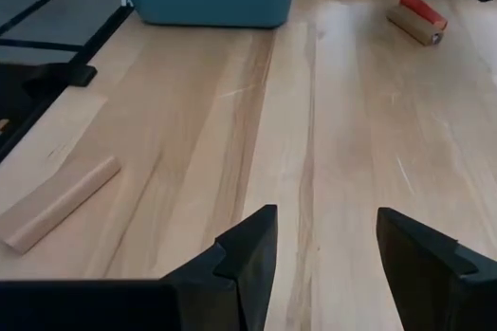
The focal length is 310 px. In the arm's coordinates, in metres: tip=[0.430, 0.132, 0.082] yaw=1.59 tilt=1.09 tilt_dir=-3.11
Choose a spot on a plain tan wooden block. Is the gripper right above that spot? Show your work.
Plain tan wooden block: at (22, 226)
Spot straight below the gripper: (315, 296)
Gap right in the image ~ -0.176 m
Gap up in the image ~ 0.033 m
Image right, in the arm's axes = (cos(yaw), sin(yaw)) = (cos(1.59), sin(1.59)) = (-0.019, 1.000)
Image up, in the arm's axes = (-sin(yaw), cos(yaw)) = (-1.000, -0.019)
Move = gap right * image right + gap up * image up = -0.176 * (-0.019, 1.000) + 0.033 * (-1.000, -0.019) = (-0.030, -0.177) m
New position = tip + move = (0.430, 0.132) + (-0.030, -0.177) = (0.400, -0.045) m
Length of the move = sqrt((-0.030)**2 + (-0.177)**2) = 0.180 m
Lined up (within 0.02 m)? 0.180 >= 0.02, so no
